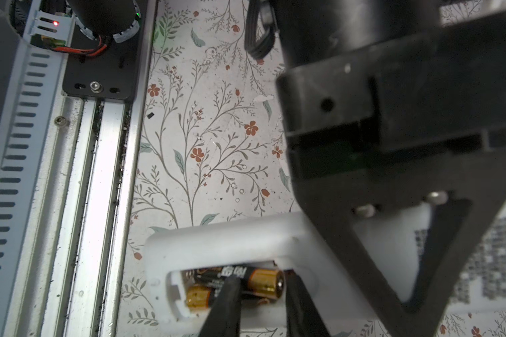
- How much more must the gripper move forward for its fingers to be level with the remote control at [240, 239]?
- 0.013 m
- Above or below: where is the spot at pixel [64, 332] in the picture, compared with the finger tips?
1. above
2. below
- 2.
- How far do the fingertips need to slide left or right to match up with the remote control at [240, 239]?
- 0.009 m to the left
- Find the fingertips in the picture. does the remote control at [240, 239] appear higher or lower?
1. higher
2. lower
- 1.
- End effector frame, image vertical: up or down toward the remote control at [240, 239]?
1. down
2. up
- 2.
